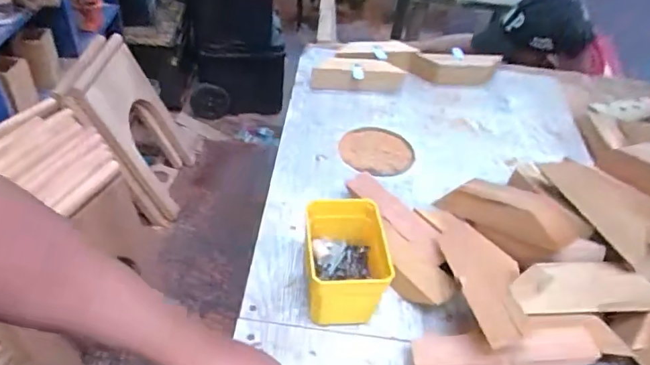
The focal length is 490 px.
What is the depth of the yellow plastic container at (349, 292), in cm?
54.5
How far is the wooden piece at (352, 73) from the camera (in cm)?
84.8
